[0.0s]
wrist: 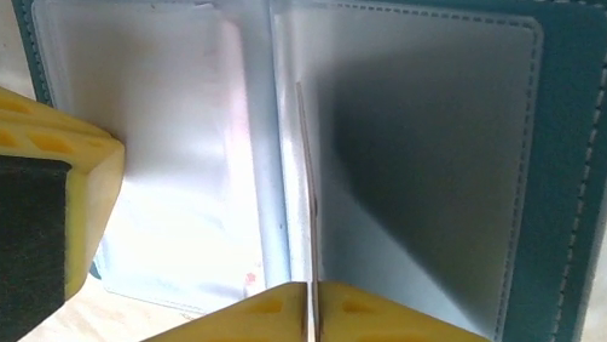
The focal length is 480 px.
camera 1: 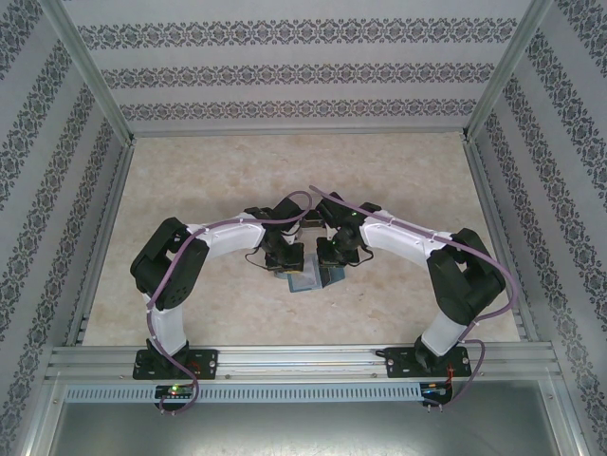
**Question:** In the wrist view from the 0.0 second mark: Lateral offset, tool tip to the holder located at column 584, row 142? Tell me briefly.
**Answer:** 6.0 centimetres to the right, approximately.

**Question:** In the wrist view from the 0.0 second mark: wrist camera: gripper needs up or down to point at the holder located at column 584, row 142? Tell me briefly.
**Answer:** Looks like up.

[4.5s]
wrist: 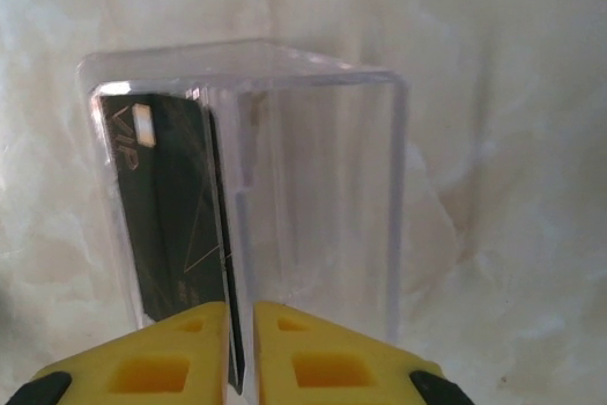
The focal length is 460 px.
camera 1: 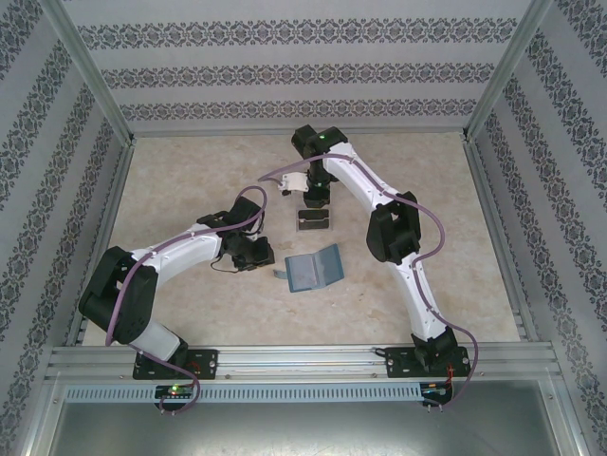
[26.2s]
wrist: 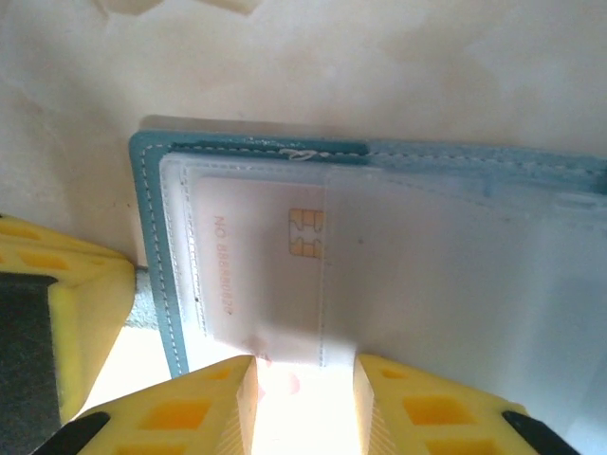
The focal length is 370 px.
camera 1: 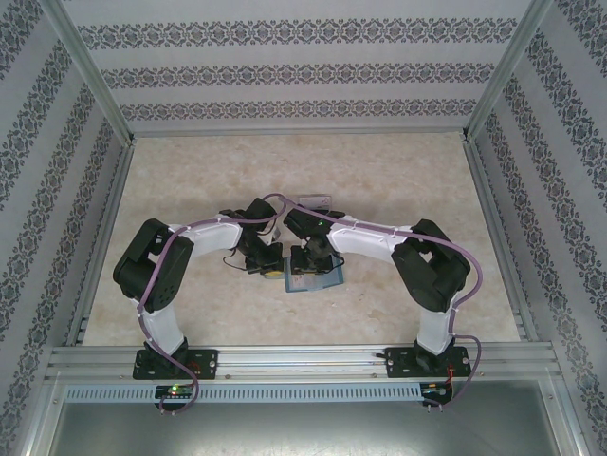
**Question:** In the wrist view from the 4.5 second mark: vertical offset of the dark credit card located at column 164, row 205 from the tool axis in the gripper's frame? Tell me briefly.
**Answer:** It's 0.5 centimetres up.

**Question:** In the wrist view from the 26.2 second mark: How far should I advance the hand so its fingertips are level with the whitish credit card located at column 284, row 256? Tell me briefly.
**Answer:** Roughly 0.7 centimetres.

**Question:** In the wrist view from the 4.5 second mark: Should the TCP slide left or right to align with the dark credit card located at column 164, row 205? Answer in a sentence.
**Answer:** It's left for the dark credit card located at column 164, row 205.

